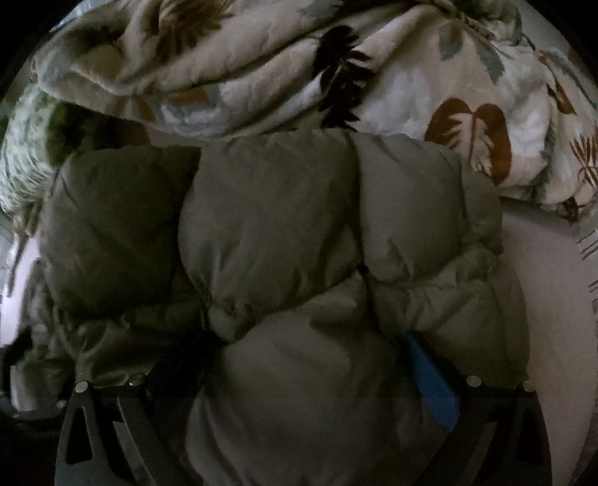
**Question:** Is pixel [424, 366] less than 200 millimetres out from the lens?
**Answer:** yes

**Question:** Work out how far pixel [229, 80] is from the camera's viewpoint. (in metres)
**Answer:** 0.154 metres

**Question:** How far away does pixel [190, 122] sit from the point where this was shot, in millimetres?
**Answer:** 180 millimetres

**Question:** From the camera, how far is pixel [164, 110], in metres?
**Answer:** 0.160 metres

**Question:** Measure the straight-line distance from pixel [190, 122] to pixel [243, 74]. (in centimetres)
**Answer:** 7.1 centimetres

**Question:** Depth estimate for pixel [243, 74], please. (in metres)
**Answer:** 0.153 metres

